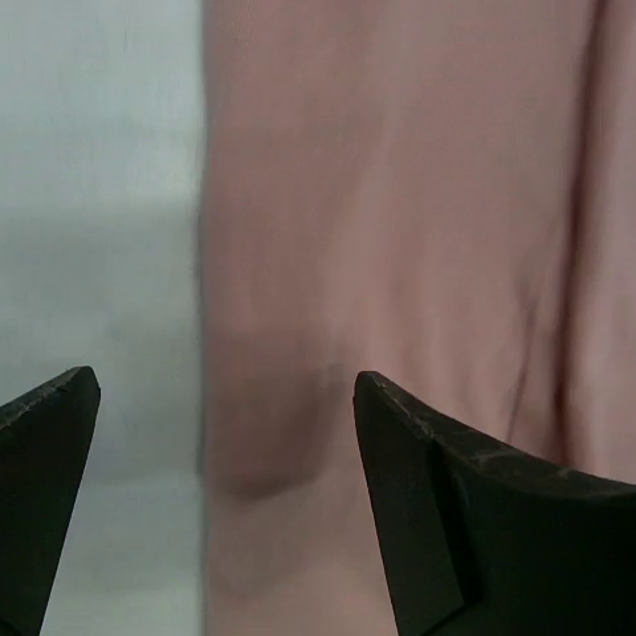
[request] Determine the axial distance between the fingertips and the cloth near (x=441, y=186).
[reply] 6.1 centimeters or so.
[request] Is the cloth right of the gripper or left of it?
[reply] The answer is right.
